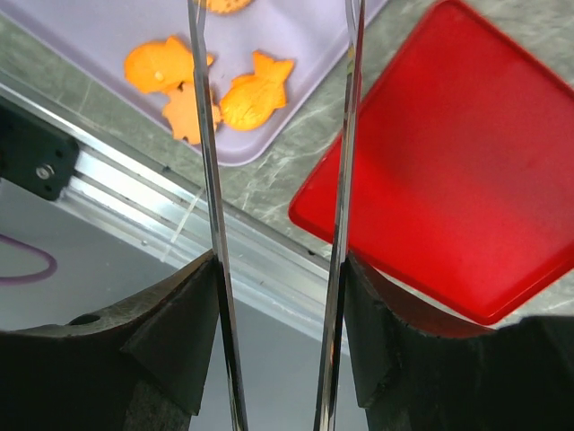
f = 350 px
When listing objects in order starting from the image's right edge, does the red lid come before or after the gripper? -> Before.
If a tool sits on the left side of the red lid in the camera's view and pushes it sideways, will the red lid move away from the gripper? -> Yes.
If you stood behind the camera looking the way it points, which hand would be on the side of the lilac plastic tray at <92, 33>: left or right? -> Left.
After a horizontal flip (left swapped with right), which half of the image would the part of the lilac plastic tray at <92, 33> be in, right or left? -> Right.
